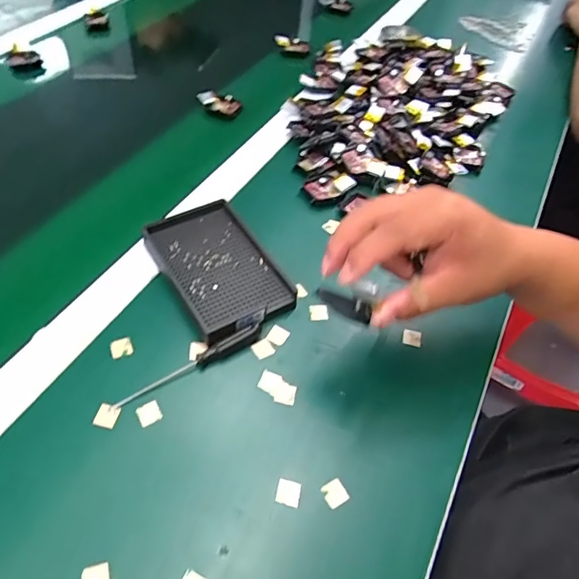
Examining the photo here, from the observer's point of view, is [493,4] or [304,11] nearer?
[493,4]

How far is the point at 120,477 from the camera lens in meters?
0.324

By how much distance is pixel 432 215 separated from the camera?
0.302m

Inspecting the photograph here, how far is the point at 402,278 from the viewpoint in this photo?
0.357m

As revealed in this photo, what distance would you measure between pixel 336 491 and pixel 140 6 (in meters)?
1.334

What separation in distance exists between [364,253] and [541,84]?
60.9 cm

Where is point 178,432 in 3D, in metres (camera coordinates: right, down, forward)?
(-0.082, 0.105, 0.348)

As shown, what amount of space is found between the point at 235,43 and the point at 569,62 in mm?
982

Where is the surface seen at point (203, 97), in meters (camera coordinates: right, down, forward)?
(-0.113, -0.251, 0.615)

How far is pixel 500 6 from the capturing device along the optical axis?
3.013 feet

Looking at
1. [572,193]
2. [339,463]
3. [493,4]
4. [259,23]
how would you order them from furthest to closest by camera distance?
[259,23], [493,4], [572,193], [339,463]

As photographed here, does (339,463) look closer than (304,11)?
Yes

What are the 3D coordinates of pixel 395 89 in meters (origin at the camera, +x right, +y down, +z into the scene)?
(0.144, -0.274, 0.654)

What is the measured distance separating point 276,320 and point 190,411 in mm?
108

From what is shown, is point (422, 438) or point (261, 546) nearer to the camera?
point (261, 546)

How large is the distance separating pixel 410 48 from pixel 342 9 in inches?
8.49

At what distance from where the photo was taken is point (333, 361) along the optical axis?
39.8 centimetres

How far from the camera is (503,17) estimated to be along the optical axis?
0.877 m

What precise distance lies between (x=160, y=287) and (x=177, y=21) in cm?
120.1

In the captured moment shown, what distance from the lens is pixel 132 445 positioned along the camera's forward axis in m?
0.338

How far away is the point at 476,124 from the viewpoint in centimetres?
61.5

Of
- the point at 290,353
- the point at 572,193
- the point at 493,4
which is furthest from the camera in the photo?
the point at 493,4

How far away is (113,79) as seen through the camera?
0.941m
